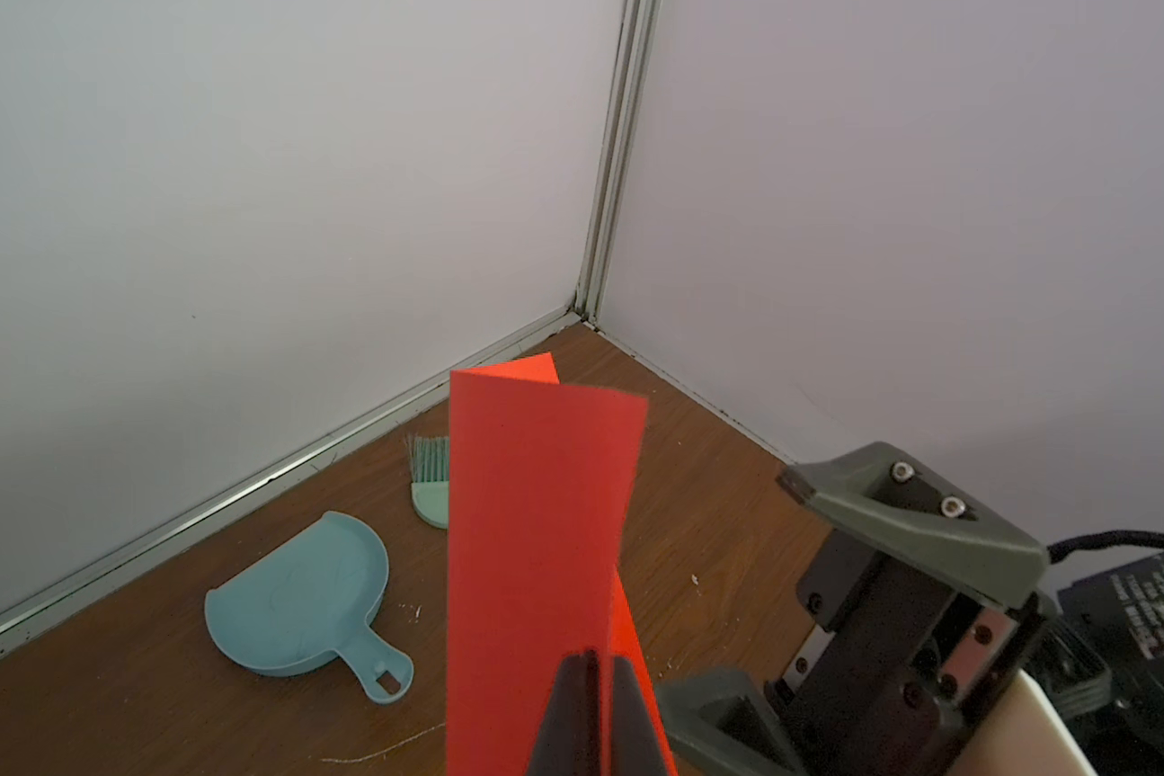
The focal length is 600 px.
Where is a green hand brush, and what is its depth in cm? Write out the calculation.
Location: (427, 450)
Edge pixels: (428, 438), (428, 522)
Size in the image = 522 - 438 = 84 px
Actual size ≈ 9.1 cm
Distance from the camera = focal length * actual size / size in the image = 600 * 9.1 / 84 = 65.0 cm
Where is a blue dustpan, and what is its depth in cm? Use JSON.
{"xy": [289, 615], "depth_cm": 53.1}
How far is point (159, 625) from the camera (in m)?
0.516
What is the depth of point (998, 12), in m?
0.510
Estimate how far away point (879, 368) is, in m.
0.683
